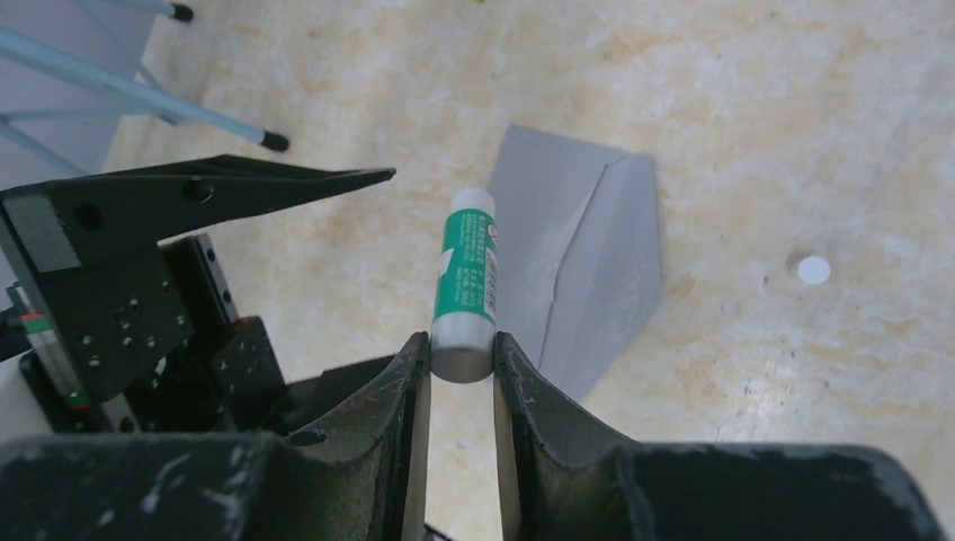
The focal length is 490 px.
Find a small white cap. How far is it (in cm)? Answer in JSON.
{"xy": [813, 269], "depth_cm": 33.6}
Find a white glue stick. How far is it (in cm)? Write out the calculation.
Position in the image: (465, 301)
Edges: (438, 283), (495, 288)
Size in pixels = √((495 − 438)² + (288 − 283)²) = 57 px
True size ≈ 1.8 cm
Distance = focal length × true size / size in pixels = 490 × 1.8 / 57 = 15.5 cm
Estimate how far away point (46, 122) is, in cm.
58.4
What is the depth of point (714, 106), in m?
0.383
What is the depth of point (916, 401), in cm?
32.8
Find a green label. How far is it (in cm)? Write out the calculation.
Position in the image: (469, 250)
Edges: (442, 263), (495, 267)
Size in pixels = √((495 − 442)² + (267 − 263)²) = 53 px
True size ≈ 1.8 cm
Distance = focal length × true size / size in pixels = 490 × 1.8 / 53 = 16.6 cm
